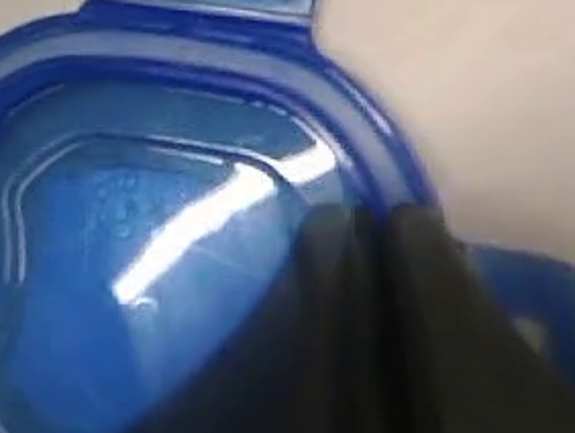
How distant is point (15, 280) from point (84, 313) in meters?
0.012

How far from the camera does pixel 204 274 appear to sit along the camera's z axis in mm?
140

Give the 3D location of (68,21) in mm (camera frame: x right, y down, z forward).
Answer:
(-31, -27, 143)

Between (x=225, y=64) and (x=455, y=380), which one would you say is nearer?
(x=455, y=380)

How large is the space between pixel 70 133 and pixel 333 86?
0.038 metres

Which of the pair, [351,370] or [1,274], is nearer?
[351,370]

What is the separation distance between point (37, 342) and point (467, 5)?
7.5cm

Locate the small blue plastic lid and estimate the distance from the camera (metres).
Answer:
(127, 272), 0.143 metres

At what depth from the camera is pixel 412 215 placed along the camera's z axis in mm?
112

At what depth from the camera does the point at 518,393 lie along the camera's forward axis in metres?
0.078

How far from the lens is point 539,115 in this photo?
125 mm

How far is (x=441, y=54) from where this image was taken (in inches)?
5.07

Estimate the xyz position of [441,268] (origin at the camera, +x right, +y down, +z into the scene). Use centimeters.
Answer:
(1.5, 0.5, 9.9)

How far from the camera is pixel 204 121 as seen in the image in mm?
138

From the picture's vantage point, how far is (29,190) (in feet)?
0.481

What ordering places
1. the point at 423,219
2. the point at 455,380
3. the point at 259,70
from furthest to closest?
the point at 259,70
the point at 423,219
the point at 455,380

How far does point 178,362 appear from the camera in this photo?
141 mm
